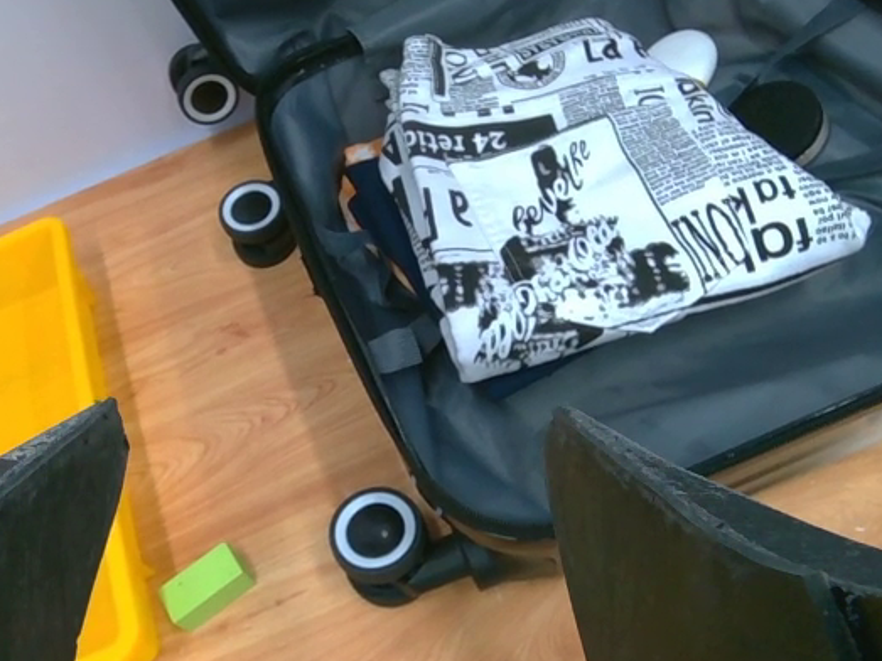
Sweeping your eyes across this photo in one direction, from which side, left or right, should you start so that the wheel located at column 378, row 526 is seen before the small green block located at column 204, row 589?
Right
Suppose the small green block located at column 204, row 589 is centered in the frame; which way should the camera turn to center the wheel instead, right or left?
Right
